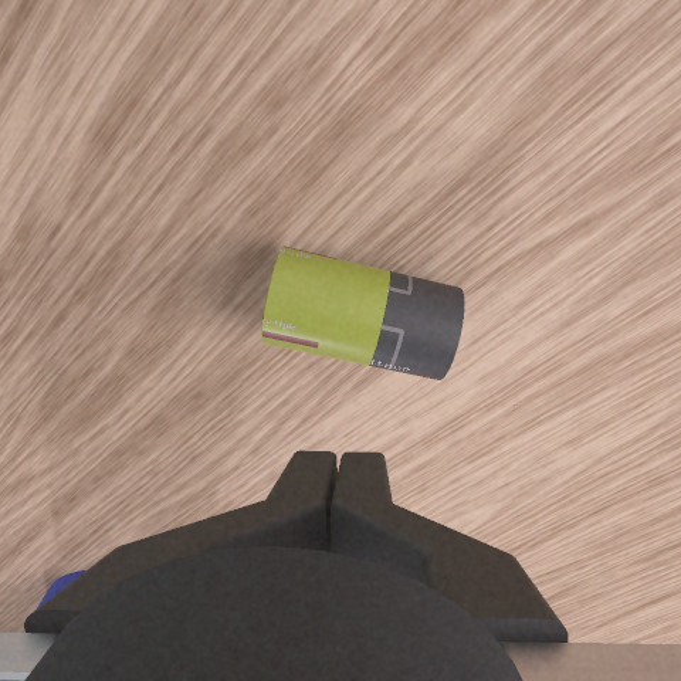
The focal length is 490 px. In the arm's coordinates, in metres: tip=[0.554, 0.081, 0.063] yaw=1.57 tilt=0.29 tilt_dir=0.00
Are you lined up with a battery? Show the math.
Battery: pixel (362, 314)
Spot straight below the gripper: (359, 340)
Offset right in the image ≈ 0.001 m
Offset up in the image ≈ 0.008 m
Image right, in the arm's axes = (cos(yaw), sin(yaw)) = (cos(1.57), sin(1.57)) = (0.001, 1.000)
Image up, in the arm's axes = (-sin(yaw), cos(yaw)) = (-1.000, 0.001)
Move = offset right · image right + offset up · image up = 0.001 · (0.001, 1.000) + 0.008 · (-1.000, 0.001) = (-0.008, 0.001) m
Goal = tip + move = (0.554, 0.081) + (-0.008, 0.001) = (0.546, 0.082) m
Distance to move = √((-0.008)² + 0.001²) = 0.008 m
Lined up (within 0.02 m)? 0.008 < 0.02, so yes
